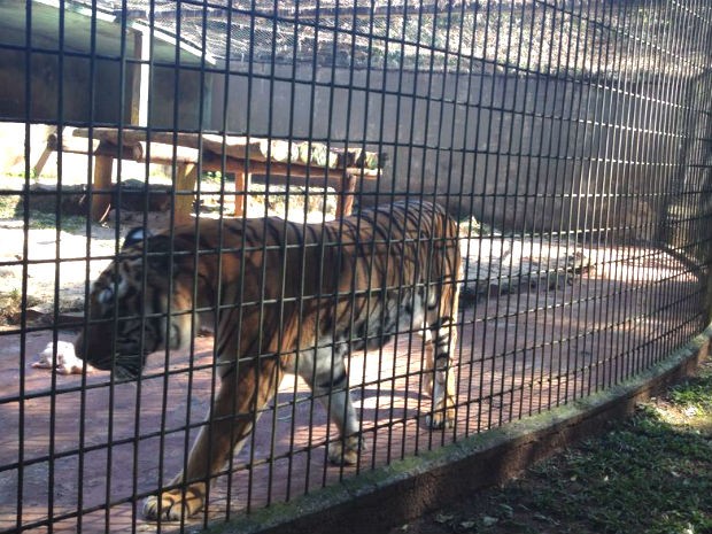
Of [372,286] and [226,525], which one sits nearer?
[226,525]

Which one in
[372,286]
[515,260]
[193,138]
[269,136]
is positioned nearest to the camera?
[269,136]

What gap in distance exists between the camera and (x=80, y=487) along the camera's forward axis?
2.10 meters

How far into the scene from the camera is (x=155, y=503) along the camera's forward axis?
2.74 m

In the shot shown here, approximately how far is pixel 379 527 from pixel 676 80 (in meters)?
3.37

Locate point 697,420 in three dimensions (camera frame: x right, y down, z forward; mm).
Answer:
(1970, 887, 4555)

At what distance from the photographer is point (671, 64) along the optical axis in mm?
4758

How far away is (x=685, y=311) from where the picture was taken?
5.46m

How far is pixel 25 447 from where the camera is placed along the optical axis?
3.46 metres

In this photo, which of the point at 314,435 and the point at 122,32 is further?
the point at 314,435

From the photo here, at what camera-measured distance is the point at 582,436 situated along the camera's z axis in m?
4.12

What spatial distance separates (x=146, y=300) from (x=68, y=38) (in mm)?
11838

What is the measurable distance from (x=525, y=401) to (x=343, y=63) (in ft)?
33.3

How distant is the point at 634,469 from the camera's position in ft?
12.5

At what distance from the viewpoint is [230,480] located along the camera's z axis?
249cm

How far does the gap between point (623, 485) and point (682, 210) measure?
2233 millimetres

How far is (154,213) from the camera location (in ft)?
32.8

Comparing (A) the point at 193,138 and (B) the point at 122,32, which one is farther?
(A) the point at 193,138

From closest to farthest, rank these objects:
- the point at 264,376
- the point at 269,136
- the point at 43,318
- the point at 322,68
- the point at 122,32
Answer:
1. the point at 122,32
2. the point at 269,136
3. the point at 264,376
4. the point at 43,318
5. the point at 322,68

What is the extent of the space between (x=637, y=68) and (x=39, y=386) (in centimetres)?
366

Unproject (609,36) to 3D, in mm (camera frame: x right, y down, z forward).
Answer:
(1232, -1123, 3844)

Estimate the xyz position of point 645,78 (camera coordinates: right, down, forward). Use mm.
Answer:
(1628, -1057, 4434)

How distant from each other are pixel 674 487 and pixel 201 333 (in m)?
3.17
